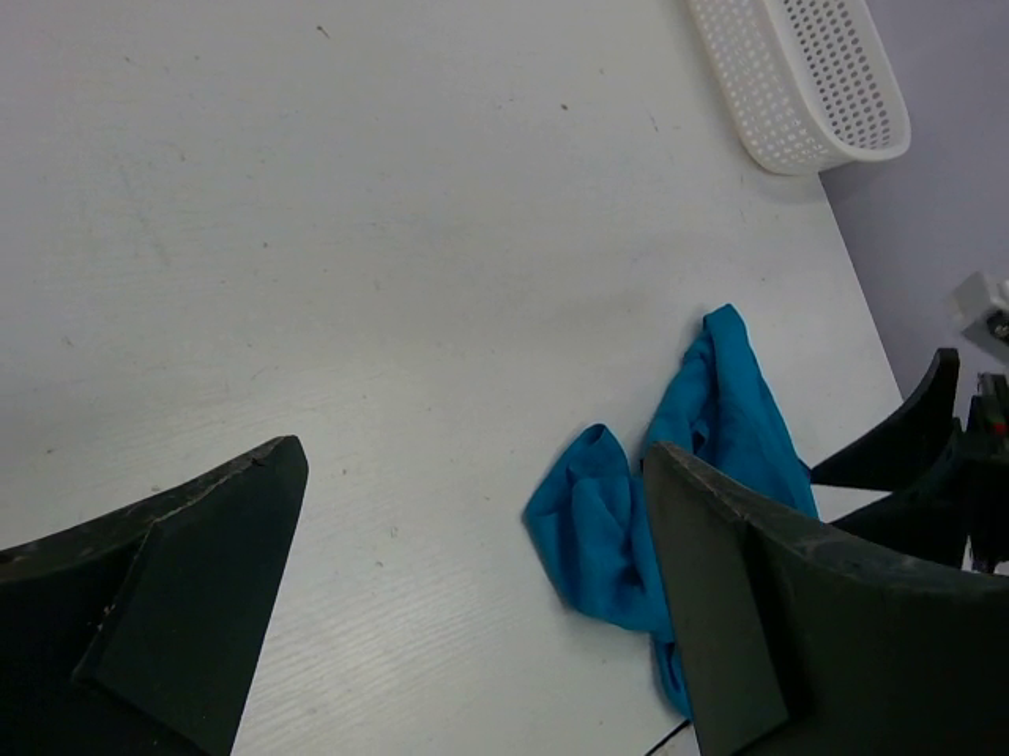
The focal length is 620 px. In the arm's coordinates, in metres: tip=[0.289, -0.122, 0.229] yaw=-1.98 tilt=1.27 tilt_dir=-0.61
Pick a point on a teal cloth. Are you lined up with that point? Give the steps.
Teal cloth: at (587, 520)
Going straight down, the gripper lands at: (263, 526)
Error right in the picture ≈ 0.192 m
Error up in the picture ≈ 0.011 m
Picture right, in the arm's axes = (cos(yaw), sin(yaw)) = (cos(-1.98), sin(-1.98)) = (-0.398, -0.917)
Picture up, in the arm's axes = (-sin(yaw), cos(yaw)) = (0.917, -0.398)
Move = error right * picture right + error up * picture up = 0.192 * (-0.398, -0.917) + 0.011 * (0.917, -0.398) = (-0.066, -0.180) m
Target = tip + move = (0.289, -0.122) + (-0.066, -0.180) = (0.223, -0.302) m
Length of the move = sqrt((-0.066)^2 + (-0.180)^2) = 0.192 m
Lined up (within 0.02 m)? 0.192 >= 0.02, so no
